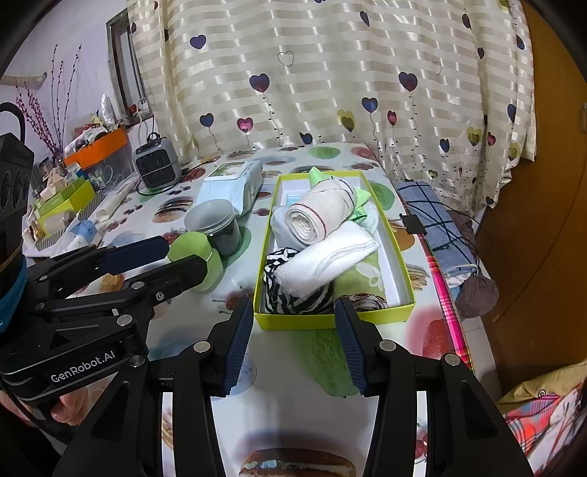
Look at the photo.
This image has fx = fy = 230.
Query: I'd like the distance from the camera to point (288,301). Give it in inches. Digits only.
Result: 7.8
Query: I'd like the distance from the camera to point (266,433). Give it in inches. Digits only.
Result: 5.5
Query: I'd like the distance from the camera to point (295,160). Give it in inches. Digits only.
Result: 21.1
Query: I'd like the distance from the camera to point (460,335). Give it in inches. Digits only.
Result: 6.9
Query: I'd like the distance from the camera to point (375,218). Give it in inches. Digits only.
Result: 10.7
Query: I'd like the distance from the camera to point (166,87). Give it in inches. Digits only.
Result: 19.0
